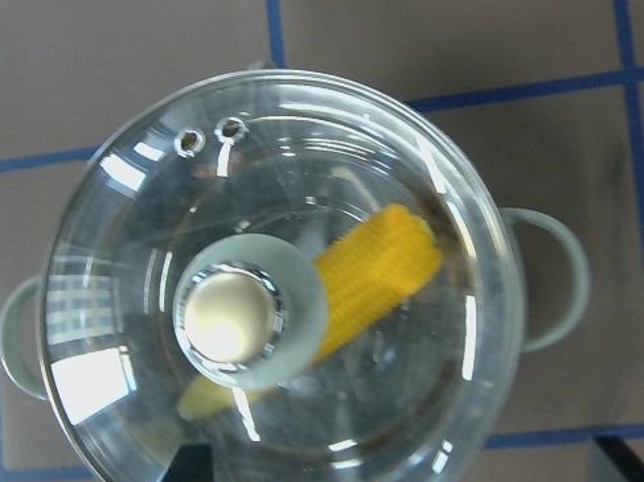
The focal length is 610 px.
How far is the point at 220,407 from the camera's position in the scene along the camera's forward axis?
36.3cm

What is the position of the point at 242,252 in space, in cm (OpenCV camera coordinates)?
(-3.6, 0.5, 28.4)

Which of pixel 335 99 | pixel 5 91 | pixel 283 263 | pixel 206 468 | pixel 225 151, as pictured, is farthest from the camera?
pixel 5 91

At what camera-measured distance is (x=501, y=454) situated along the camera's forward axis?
39.6 centimetres

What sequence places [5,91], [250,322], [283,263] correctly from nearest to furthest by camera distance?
[250,322]
[283,263]
[5,91]

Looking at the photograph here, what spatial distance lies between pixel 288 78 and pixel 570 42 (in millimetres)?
205

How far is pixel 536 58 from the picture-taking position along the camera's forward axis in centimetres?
40.0

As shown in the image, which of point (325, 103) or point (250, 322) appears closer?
point (250, 322)

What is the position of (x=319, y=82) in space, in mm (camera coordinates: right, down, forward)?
(-1, -82, 315)

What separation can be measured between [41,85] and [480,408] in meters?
0.393

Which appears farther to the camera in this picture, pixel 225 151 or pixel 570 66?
pixel 570 66

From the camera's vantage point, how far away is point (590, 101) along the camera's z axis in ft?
1.288

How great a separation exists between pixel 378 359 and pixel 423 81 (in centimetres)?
19.1

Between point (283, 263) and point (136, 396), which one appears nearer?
point (283, 263)

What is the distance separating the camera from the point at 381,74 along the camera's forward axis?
0.421 meters

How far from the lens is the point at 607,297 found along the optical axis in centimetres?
38.6

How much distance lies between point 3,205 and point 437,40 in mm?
344

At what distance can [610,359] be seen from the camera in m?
0.384

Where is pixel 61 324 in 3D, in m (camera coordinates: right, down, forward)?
(-0.139, 0.044, 0.336)

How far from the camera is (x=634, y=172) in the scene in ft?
1.265

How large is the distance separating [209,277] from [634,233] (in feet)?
0.904

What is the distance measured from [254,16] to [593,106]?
244mm

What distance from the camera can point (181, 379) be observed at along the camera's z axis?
0.357 meters
